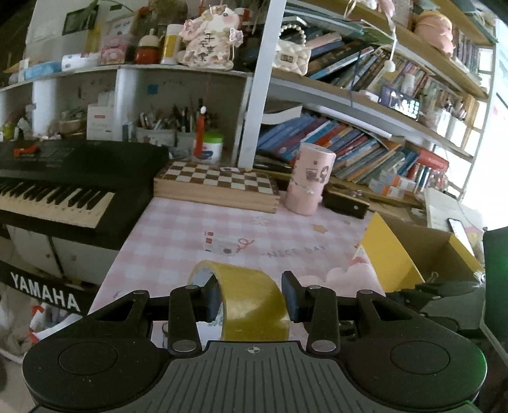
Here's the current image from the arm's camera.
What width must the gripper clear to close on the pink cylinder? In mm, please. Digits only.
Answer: 81
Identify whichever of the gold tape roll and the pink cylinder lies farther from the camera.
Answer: pink cylinder
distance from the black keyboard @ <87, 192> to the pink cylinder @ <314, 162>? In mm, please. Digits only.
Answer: 514
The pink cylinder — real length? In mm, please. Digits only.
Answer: 167
